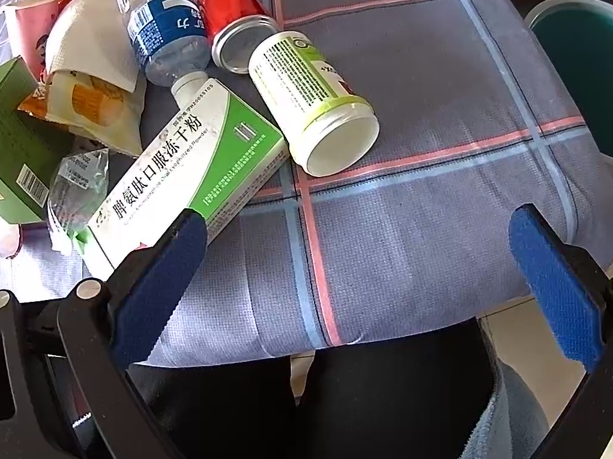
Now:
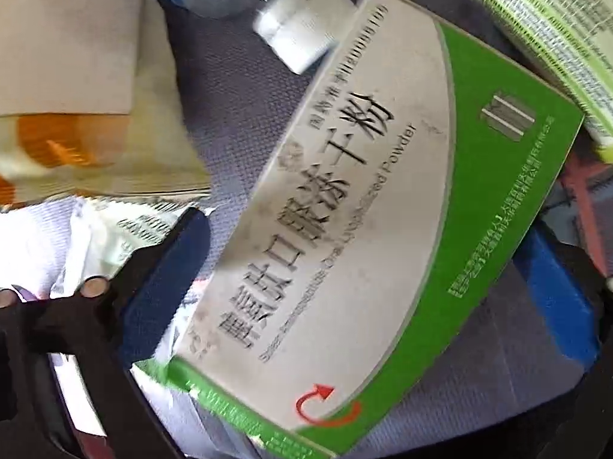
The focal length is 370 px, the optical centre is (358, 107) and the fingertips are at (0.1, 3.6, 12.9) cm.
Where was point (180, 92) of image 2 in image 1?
[141, 118]
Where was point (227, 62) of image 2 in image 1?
[162, 107]
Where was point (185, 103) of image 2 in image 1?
[140, 124]
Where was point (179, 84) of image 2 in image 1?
[142, 115]
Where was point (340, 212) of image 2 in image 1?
[173, 158]
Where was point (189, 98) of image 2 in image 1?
[143, 122]
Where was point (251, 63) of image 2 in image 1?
[169, 108]
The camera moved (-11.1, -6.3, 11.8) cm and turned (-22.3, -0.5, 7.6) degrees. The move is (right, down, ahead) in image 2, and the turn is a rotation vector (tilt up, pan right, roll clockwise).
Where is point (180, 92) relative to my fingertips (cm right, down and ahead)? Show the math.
Match in image 1: (141, 118)
Lens distortion: too large to triangulate
Estimated depth ≈ 14.2 cm
Right of the camera ≈ -7.4 cm
Down from the camera ≈ -0.6 cm
From the fingertips = (right, down, depth) - fingertips = (-7.4, -0.6, 14.2) - (0.1, 3.6, 12.9) = (-7.5, -4.2, 1.3) cm
Would closing now pinch that exact spot? no
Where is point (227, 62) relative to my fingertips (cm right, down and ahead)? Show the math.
Match in image 1: (162, 107)
Lens distortion: too large to triangulate
Estimated depth ≈ 14.0 cm
Right of the camera ≈ -5.2 cm
Down from the camera ≈ -1.8 cm
From the fingertips = (right, down, depth) - fingertips = (-5.2, -1.8, 14.0) - (0.1, 3.6, 12.9) = (-5.3, -5.4, 1.1) cm
Would closing now pinch that exact spot? no
